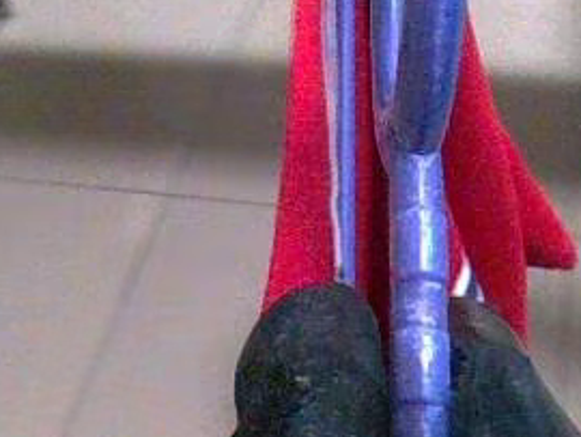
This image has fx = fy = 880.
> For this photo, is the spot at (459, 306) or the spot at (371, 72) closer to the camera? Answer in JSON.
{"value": "spot at (459, 306)"}
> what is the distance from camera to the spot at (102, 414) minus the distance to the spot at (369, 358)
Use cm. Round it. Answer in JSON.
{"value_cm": 90}
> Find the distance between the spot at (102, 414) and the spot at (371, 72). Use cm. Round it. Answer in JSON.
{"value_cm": 92}
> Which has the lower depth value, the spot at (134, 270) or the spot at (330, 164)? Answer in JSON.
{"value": "spot at (330, 164)"}
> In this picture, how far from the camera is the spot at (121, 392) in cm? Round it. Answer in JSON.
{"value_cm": 99}
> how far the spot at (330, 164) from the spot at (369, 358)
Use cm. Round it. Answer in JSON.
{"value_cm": 4}
